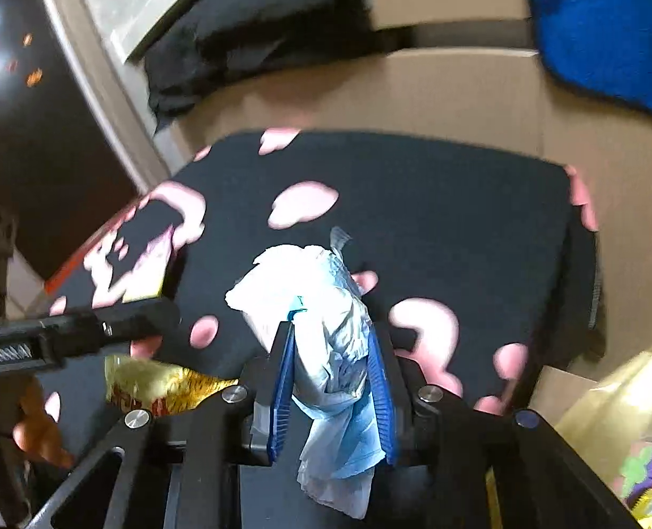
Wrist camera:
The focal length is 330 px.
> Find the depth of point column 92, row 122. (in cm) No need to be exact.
Looks like 159 centimetres.
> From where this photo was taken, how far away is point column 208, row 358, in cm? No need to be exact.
Estimated at 22 centimetres.
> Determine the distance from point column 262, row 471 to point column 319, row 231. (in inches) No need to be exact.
Around 7 inches, point to point.
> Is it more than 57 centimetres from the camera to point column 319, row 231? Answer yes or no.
No
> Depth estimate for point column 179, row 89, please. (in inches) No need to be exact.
About 22 inches.
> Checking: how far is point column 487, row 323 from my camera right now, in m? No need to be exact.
Point column 487, row 323 sits about 0.16 metres away.
